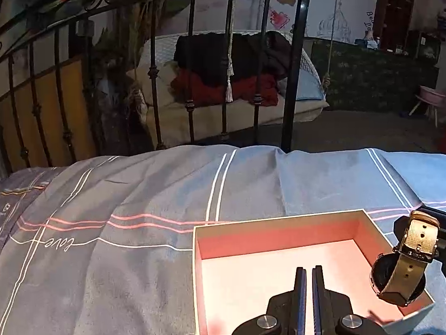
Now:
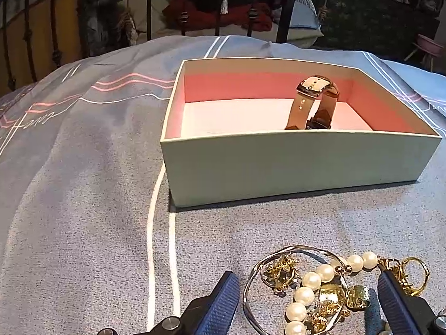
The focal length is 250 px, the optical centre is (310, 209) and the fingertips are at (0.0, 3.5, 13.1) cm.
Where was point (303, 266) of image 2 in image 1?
out of view
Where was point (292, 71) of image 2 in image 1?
[299, 226]
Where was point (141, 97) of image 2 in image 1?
[158, 247]
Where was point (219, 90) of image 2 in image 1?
[232, 247]
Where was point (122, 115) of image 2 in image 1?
[146, 275]
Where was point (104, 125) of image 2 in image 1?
[131, 287]
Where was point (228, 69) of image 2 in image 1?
[239, 230]
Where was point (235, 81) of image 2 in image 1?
[246, 240]
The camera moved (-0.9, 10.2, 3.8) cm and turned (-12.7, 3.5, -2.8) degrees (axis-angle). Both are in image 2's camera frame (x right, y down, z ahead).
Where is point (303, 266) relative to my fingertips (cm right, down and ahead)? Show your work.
Match in image 1: out of view, so can't triangulate
Estimated depth ≈ 13.0 cm
Right of the camera = (x − centre x) × depth ÷ focal length = (303 − 310) × 13.0 ÷ 250 = -0.4 cm
Down from the camera = (y − centre y) × depth ÷ focal length = (266 − 209) × 13.0 ÷ 250 = 3.0 cm
Offset = (right, down, depth) − fingertips = (-0.4, 3.0, 13.0) − (0.0, 3.5, 13.1) = (-0.4, -0.5, -0.1) cm
Between the fingers? yes
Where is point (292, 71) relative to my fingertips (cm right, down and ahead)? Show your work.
Match in image 1: (299, 226)
Lens distortion: too large to triangulate
Estimated depth ≈ 23.5 cm
Right of the camera ≈ -1.9 cm
Down from the camera ≈ -14.6 cm
Offset = (right, down, depth) − fingertips = (-1.9, -14.6, 23.5) − (0.0, 3.5, 13.1) = (-1.9, -18.1, 10.4) cm
Between the fingers? no
